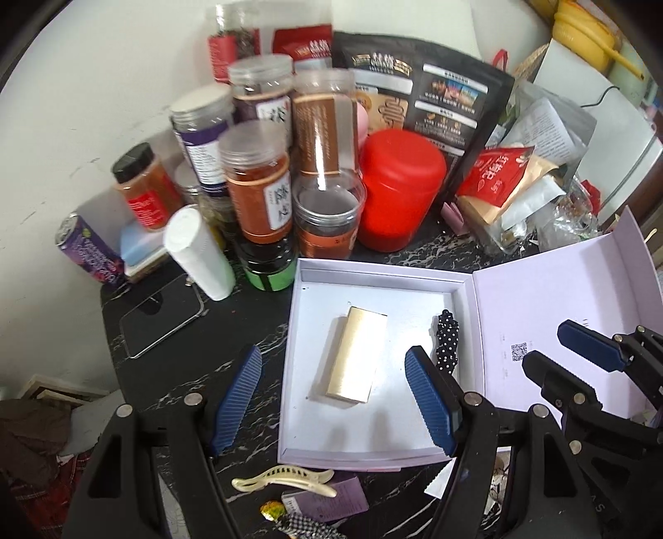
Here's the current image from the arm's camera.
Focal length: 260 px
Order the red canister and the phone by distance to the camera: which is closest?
The red canister.

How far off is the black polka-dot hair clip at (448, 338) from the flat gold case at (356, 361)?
Roughly 12.2 cm.

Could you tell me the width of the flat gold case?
Roughly 4.5 cm.

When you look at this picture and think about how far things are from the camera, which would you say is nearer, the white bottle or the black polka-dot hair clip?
The white bottle.

